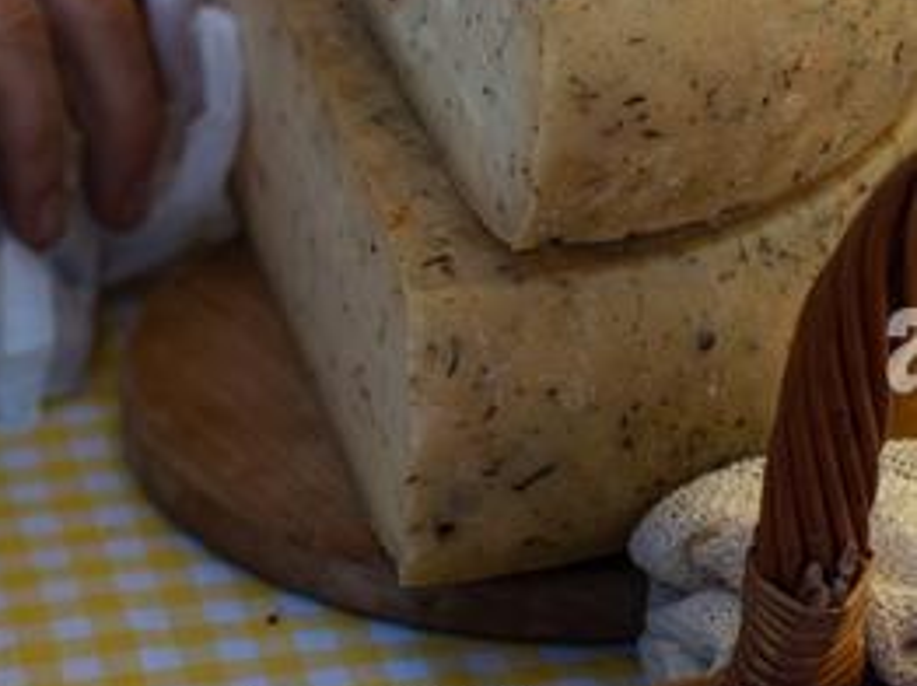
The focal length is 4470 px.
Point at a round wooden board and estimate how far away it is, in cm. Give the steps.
Location: (299, 477)
Edge pixels: (131, 344), (617, 642)
Apparent span = sqrt((617 - 131)**2 + (642 - 344)**2) = 570 px
Actual span ~ 20.2 cm
Depth = focal length * actual span / apparent span = 4470 * 20.2 / 570 = 158.4 cm
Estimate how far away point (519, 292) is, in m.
1.487
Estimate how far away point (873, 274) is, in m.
1.335
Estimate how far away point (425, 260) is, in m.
1.490
